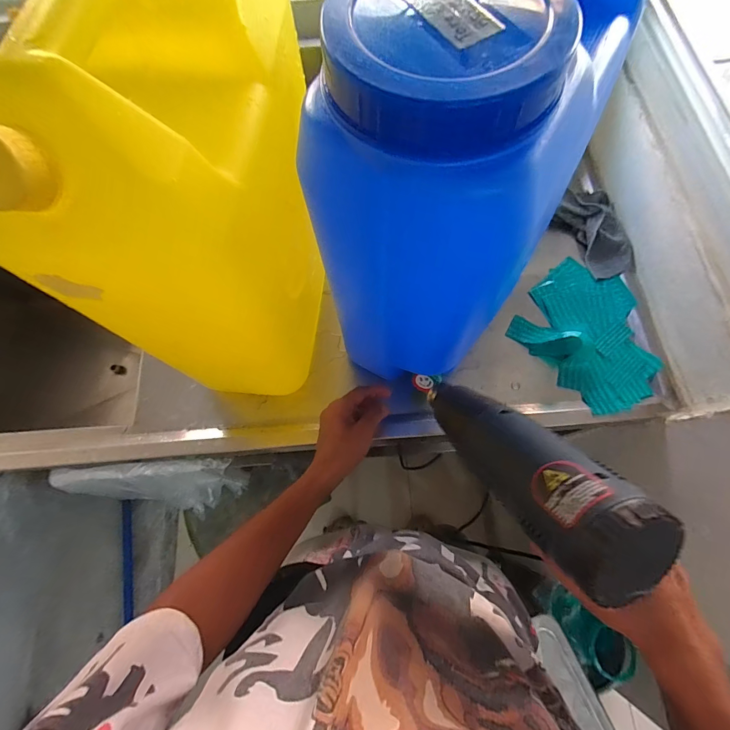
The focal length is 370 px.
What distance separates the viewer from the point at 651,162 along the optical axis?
1.773 ft

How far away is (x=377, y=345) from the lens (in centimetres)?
46.8

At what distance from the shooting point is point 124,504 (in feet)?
3.926

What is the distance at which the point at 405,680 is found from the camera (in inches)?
9.53

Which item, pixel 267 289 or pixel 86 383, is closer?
pixel 267 289

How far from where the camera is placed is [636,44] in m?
0.555

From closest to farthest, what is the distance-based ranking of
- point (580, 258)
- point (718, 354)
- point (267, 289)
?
point (267, 289)
point (718, 354)
point (580, 258)

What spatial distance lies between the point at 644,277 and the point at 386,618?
606 millimetres

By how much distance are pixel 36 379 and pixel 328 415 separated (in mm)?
1103

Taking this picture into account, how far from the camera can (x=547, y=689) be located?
0.290 m

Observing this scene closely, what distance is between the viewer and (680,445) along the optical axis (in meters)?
0.486

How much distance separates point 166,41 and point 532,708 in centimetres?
52.1

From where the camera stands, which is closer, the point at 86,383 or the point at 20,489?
the point at 20,489

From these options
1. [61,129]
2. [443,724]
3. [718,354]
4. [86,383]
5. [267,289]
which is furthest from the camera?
[86,383]

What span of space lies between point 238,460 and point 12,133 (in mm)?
845

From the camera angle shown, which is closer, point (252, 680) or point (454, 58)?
point (454, 58)

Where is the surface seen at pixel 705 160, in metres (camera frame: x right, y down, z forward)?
(0.439, -0.264, 0.472)

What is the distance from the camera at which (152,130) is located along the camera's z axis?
0.205 metres

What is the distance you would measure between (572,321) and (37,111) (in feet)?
2.048

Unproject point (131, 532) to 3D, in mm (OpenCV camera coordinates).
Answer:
(-772, 555, 1210)

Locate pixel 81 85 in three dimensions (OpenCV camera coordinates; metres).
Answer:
(-0.139, -0.137, 0.180)

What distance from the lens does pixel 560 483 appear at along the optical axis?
24.0 cm

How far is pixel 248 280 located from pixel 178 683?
1.084 feet
